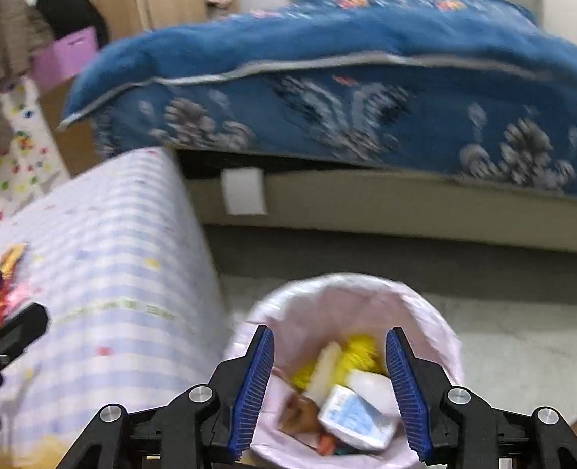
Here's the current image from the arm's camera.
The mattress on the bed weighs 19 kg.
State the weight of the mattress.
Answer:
19 kg
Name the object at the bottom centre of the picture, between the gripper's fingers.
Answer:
It is a trash bin with a pale pinkish liner and some rubbish inside.
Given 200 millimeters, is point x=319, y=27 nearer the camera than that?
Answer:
No.
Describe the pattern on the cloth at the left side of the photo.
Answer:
It has a pale blue-and-white checked pattern with scattered yellow and pink marks.
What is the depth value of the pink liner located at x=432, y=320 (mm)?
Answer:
About 336 millimeters.
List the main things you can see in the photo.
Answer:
There is a bed with blue bedding, a cloth-covered table, a lined bin holding trash, and a gripper with blue-padded fingers.
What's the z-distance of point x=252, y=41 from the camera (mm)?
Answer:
About 428 millimeters.
